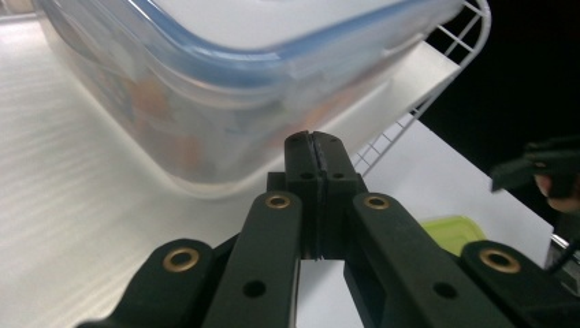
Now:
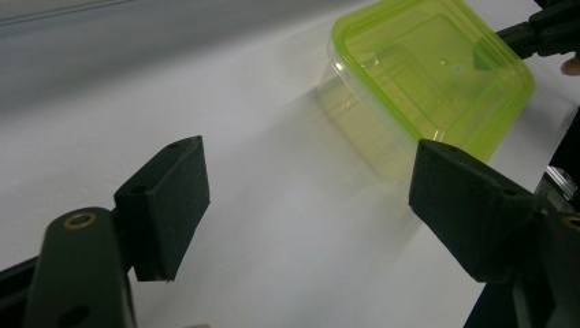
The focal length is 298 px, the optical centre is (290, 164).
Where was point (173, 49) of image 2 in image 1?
out of view
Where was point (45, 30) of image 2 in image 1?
out of view
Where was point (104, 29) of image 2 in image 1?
out of view
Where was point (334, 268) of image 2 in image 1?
out of view
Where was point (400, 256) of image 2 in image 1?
out of view
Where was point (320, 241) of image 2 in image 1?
out of view
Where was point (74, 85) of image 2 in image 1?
out of view
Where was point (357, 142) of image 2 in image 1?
out of view
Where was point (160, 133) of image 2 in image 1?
out of view
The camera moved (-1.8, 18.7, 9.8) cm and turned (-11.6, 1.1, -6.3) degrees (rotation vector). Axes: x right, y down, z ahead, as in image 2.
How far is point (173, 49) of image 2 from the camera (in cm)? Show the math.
Same point in image 1: out of view, so can't triangulate
Depth ≈ 17.2 cm
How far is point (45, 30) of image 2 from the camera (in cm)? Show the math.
Same point in image 1: out of view, so can't triangulate
Depth ≈ 14.8 cm
